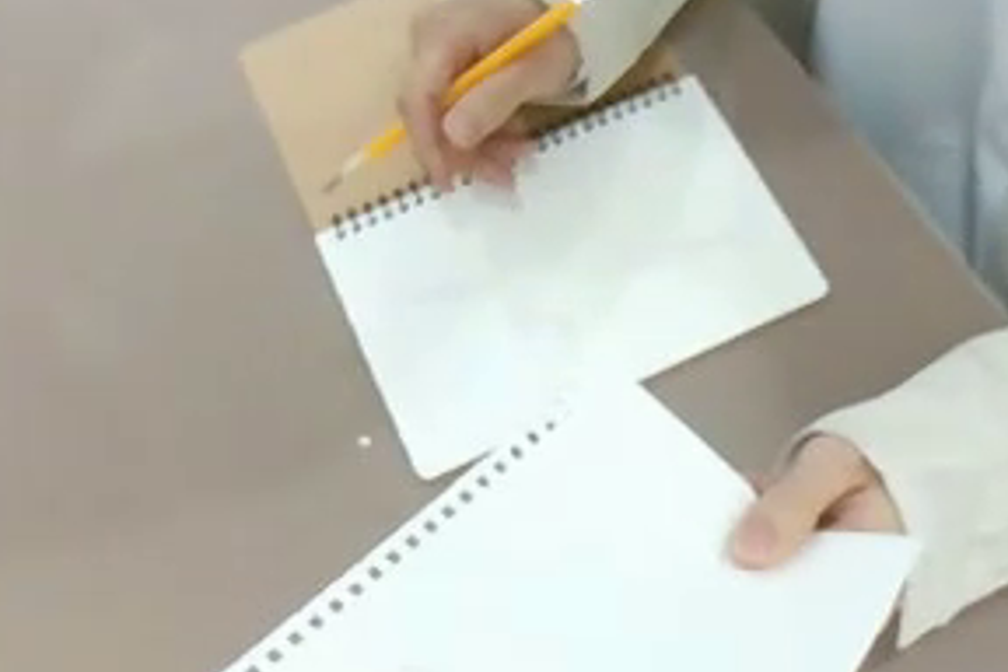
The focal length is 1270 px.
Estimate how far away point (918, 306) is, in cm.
58.2
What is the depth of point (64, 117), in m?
0.646
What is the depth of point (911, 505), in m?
0.435
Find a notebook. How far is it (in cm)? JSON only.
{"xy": [642, 250], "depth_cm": 59.7}
